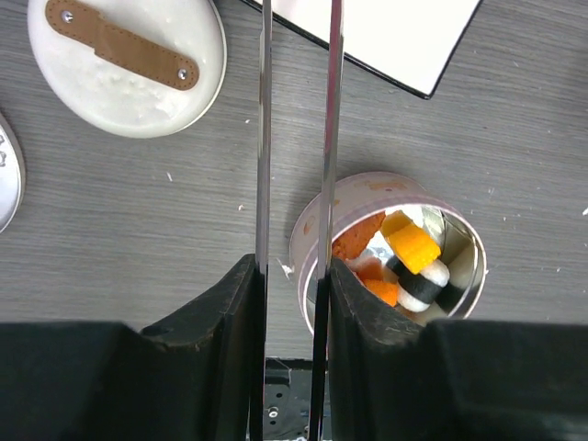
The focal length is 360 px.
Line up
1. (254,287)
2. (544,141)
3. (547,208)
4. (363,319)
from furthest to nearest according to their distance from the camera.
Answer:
1. (547,208)
2. (544,141)
3. (254,287)
4. (363,319)

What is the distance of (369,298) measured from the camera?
0.100 m

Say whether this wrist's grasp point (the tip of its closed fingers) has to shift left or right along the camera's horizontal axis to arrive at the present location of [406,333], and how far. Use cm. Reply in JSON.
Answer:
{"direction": "right", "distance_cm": 2.5}

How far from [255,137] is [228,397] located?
0.217m

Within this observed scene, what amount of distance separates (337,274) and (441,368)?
87 mm

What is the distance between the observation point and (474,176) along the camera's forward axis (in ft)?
0.969

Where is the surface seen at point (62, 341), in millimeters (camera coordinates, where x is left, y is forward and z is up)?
(22, 34, -11)

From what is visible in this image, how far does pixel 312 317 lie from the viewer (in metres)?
0.261

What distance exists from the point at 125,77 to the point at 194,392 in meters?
0.208

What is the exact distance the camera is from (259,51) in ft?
0.772

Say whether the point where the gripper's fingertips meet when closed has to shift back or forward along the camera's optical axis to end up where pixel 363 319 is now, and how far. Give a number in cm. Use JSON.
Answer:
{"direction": "back", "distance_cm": 6.6}

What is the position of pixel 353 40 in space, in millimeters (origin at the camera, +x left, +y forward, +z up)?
(-37, 223, 113)

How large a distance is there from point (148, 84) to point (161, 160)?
2.34 inches

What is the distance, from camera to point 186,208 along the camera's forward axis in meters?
0.273

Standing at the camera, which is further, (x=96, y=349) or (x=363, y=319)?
(x=363, y=319)

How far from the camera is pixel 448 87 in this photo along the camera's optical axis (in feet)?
0.860

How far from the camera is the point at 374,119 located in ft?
0.868

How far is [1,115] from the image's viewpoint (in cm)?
22.5

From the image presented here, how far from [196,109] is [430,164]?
18.2 cm

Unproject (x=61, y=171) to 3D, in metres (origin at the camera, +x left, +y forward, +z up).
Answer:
(0.163, 0.249, 0.036)

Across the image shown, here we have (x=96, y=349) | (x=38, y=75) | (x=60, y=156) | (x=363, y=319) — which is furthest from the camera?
(x=60, y=156)

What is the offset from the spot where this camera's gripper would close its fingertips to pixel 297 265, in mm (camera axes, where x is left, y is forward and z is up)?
(-4, 111, -14)

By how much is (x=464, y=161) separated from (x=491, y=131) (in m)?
0.029

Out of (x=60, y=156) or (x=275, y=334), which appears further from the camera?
(x=275, y=334)

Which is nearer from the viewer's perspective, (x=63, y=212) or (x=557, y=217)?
(x=63, y=212)

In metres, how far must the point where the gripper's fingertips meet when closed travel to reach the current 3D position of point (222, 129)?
0.141

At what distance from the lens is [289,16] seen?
214mm
